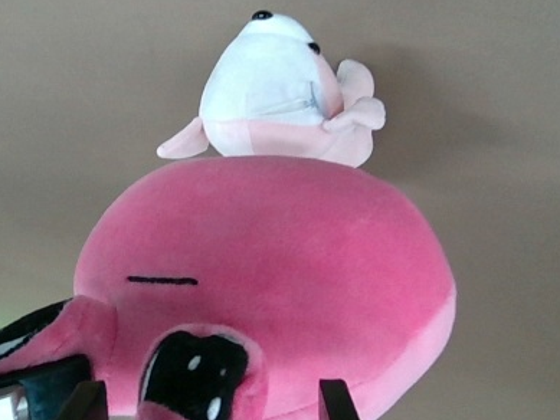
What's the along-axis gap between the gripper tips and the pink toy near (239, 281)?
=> 3.4 cm
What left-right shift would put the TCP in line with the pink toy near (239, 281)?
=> right 0.8 cm
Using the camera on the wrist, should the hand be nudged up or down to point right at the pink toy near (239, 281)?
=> up
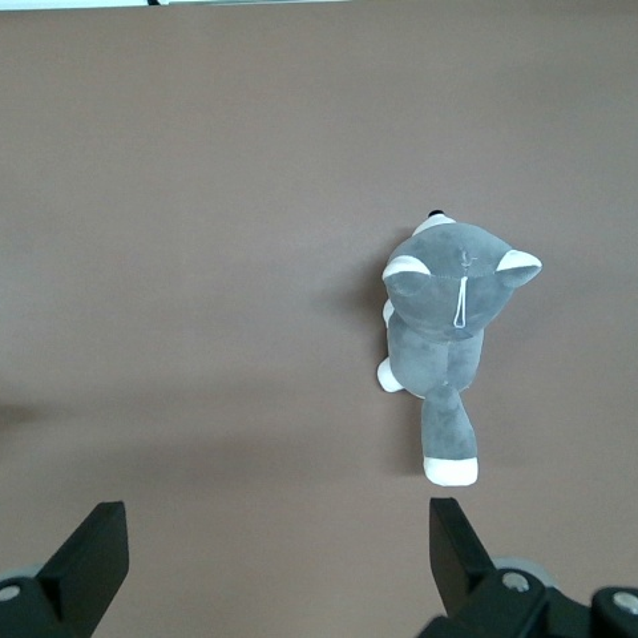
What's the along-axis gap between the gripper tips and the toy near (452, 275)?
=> 29.4 cm
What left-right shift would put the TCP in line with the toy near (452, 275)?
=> right 13.6 cm
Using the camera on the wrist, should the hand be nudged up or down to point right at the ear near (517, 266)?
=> up
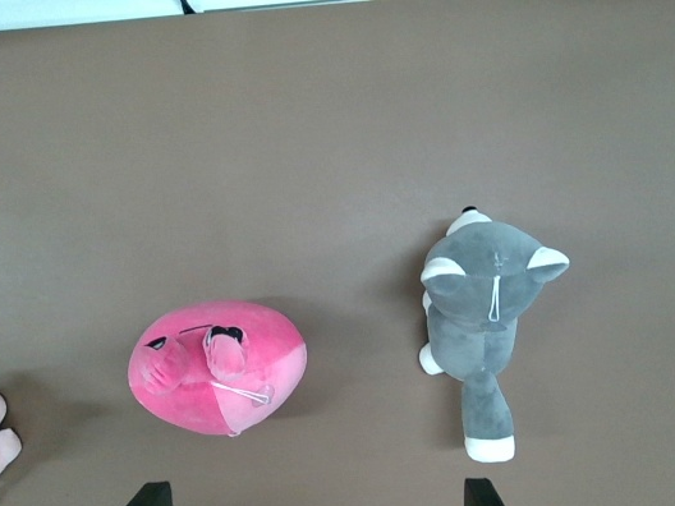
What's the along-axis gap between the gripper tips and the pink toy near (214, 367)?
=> 27.1 cm
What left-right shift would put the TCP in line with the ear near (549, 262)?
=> right 19.7 cm
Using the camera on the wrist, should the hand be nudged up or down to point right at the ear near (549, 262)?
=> up
